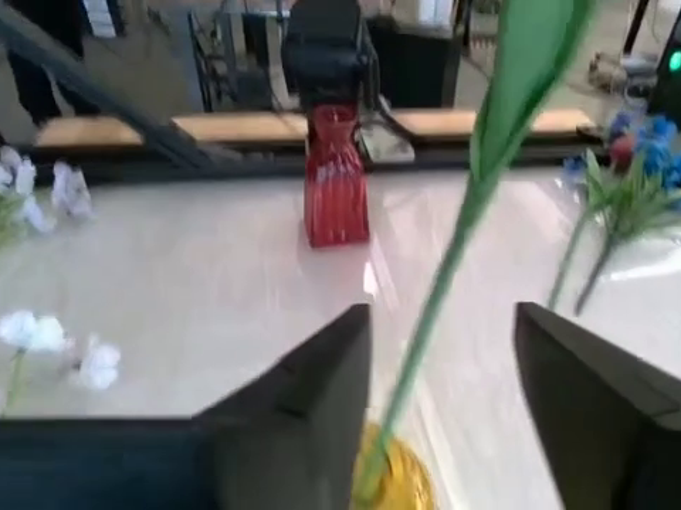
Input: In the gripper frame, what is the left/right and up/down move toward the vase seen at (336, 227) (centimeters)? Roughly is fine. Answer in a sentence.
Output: The sideways and vertical offset from the gripper's axis to the vase seen at (336, 227) is 6 centimeters left and 6 centimeters down.
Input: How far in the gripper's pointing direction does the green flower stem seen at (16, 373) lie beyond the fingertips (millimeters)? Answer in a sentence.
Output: The gripper's remaining advance to be level with the green flower stem seen at (16, 373) is 145 millimeters.
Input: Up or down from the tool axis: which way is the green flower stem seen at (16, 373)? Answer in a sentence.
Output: To aim directly at the green flower stem seen at (16, 373), the end effector must shift, in its own frame, down.
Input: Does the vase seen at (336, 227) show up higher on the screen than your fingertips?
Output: Yes.
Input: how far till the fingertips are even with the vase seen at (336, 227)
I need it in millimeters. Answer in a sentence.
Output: Counting only the direction the gripper points, the vase seen at (336, 227) is ahead of the jaw tips by 280 millimeters.
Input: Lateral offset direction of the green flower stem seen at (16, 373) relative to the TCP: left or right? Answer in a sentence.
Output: To bring the tool in line with the green flower stem seen at (16, 373), nudge it left.
